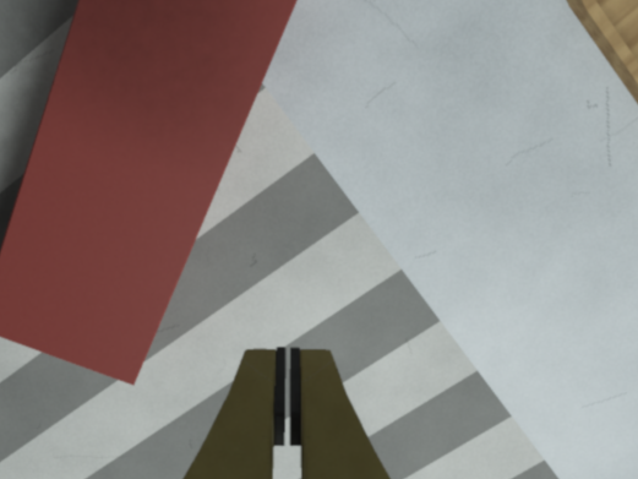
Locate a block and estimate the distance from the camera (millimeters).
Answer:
(134, 152), 175 millimeters

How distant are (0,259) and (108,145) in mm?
45

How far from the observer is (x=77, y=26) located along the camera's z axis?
0.163 m

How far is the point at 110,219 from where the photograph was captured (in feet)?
0.594

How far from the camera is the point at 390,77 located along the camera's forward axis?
197mm

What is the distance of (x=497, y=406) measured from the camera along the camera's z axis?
0.238 metres

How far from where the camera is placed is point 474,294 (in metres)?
0.223

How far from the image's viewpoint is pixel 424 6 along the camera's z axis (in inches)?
7.49

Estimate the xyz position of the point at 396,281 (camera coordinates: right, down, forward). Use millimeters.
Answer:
(25, 13, 220)

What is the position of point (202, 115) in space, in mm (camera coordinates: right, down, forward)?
(-30, -31, 172)

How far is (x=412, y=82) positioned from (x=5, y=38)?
115mm

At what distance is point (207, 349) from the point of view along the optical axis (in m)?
0.226

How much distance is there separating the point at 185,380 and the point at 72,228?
7.3 centimetres

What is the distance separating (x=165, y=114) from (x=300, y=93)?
0.043 m

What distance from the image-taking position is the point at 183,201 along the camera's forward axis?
7.09 inches
